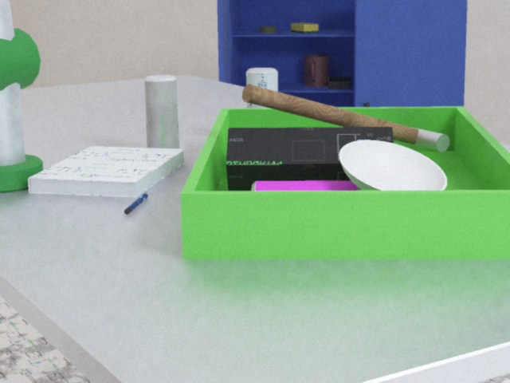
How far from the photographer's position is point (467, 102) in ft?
15.935

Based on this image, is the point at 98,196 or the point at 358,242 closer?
the point at 358,242

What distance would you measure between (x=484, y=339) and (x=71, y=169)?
2.572ft

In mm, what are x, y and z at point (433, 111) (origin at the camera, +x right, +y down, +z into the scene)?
(294, -132, 1672)

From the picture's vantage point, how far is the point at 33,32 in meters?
5.079

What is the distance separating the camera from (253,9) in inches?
138.54

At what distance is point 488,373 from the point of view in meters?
0.879

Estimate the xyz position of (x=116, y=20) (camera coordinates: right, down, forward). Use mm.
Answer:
(-680, -841, 5005)

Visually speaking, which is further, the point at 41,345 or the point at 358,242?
the point at 41,345

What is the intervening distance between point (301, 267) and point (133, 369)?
0.306 m

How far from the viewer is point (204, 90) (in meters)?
2.452

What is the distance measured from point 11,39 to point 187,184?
1.465ft

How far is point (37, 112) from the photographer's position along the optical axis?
2.168 m

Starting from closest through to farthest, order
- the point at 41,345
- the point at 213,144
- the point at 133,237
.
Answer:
the point at 133,237 → the point at 213,144 → the point at 41,345

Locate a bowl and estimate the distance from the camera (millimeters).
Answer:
[390,167], 1286 millimeters

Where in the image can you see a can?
[162,112]

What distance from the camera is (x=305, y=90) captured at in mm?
3366

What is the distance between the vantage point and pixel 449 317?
37.26 inches

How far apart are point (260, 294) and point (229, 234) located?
0.127 metres
